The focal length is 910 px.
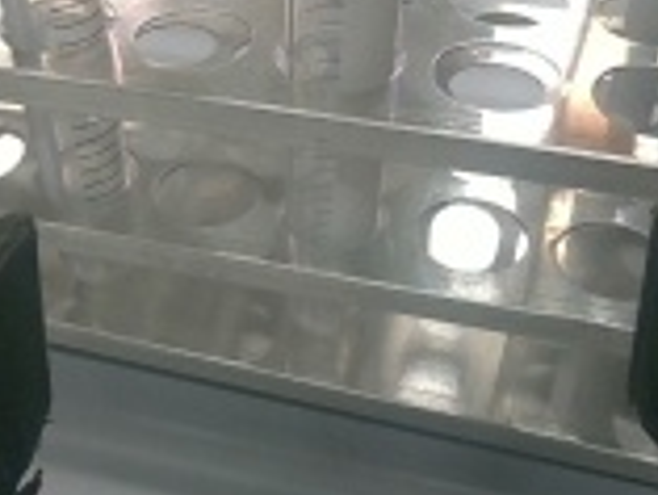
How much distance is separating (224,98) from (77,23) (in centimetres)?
2.8

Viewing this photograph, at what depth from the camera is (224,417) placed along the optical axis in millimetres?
179

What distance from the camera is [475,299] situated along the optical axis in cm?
14.3

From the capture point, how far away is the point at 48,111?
0.453ft

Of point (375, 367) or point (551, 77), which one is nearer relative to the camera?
point (551, 77)

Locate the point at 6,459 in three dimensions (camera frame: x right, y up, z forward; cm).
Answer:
(-3.2, -2.1, 8.7)

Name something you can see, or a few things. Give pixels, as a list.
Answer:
- metal rack (270, 174)

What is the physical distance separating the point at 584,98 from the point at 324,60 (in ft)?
0.12

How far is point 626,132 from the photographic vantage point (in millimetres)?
127

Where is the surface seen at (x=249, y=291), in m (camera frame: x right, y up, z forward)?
(-0.015, -0.009, 0.174)

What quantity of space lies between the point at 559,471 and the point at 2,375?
0.379 ft

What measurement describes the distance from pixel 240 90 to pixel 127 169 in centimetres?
3.2

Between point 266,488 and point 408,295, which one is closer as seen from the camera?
point 408,295

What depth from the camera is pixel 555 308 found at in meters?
0.14

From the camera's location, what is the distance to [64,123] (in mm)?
142

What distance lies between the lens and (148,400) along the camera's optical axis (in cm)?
18.1

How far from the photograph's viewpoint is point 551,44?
14.4 cm
